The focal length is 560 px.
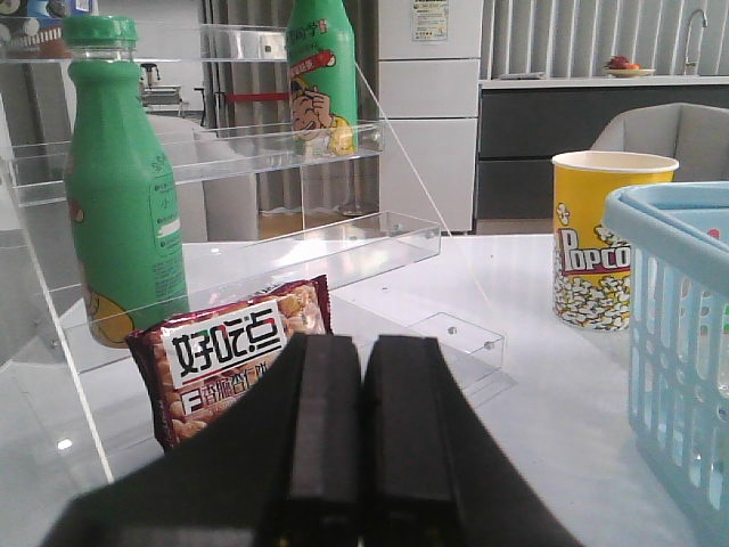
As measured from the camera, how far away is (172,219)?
0.369 meters

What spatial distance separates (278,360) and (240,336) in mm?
268

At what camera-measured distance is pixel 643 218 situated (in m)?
0.335

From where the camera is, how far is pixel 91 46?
0.323 metres

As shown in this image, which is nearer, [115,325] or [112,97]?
[112,97]

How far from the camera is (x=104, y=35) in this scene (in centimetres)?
32.1

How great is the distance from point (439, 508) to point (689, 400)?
1.083 ft

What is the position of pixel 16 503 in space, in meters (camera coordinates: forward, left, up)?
(0.378, 0.235, -0.172)

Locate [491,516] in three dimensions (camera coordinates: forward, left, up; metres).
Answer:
(0.068, -0.015, -0.033)

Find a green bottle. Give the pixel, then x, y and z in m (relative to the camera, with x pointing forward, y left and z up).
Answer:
(120,195), at (0.341, 0.149, 0.032)

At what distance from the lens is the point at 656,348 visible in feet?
1.209

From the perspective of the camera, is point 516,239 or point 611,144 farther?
point 611,144

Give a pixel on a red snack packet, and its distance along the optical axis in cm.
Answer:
(228,366), 35.7 cm

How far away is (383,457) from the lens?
77 millimetres

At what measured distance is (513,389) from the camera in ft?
1.637

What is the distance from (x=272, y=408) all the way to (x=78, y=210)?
30.5cm

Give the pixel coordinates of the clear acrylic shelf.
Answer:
(286, 246)

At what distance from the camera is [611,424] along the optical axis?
447 millimetres

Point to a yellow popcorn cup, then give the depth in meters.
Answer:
(599,239), 0.565 meters

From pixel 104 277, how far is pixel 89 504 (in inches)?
12.58

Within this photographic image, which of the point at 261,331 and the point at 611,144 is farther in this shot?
the point at 611,144
